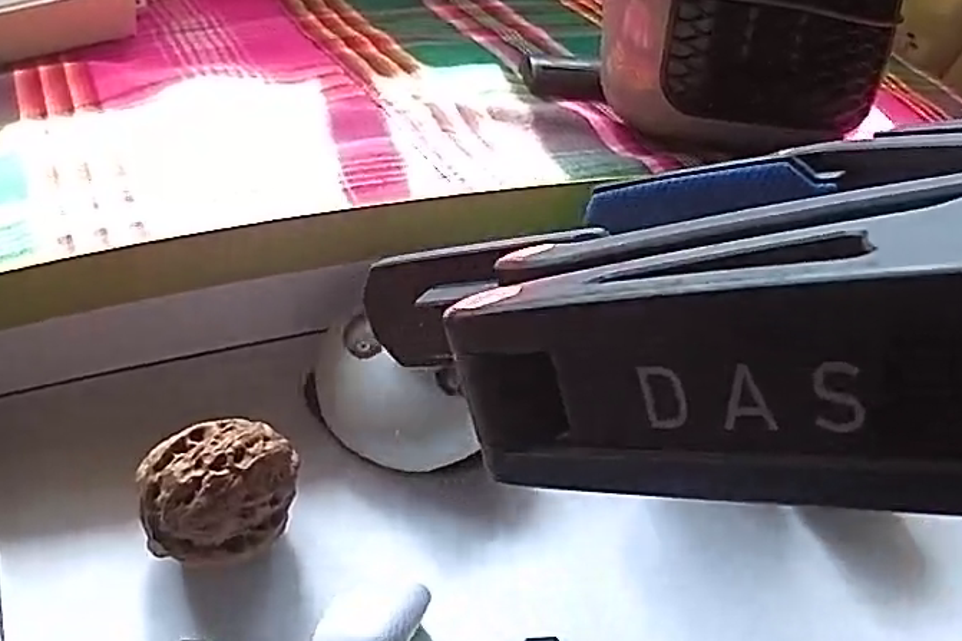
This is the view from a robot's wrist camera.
With the wrist camera held in place, toward which side should the walnut at (217,485) be moved to centre it horizontally in the image?
[1] left [2] right
-> 2
Would a finger opening of 1.5 cm be wide enough for the walnut at (217,485)?
[1] No [2] Yes
-> 1
